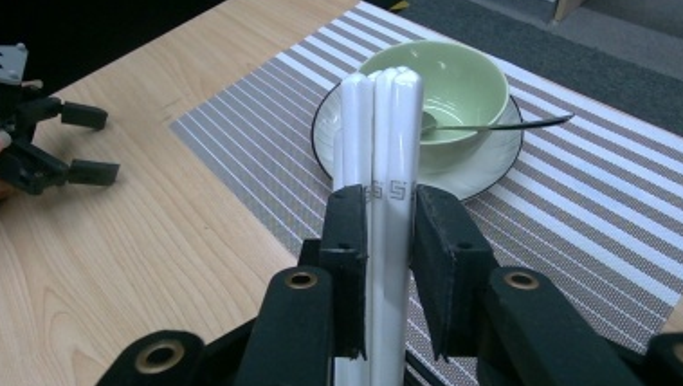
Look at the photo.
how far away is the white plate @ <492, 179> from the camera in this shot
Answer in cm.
Approximately 29.5 cm.
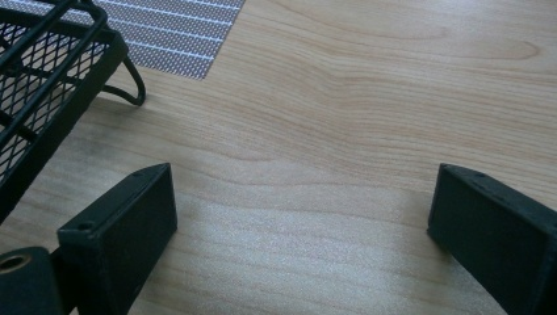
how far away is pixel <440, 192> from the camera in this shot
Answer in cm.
Approximately 8.1 cm.
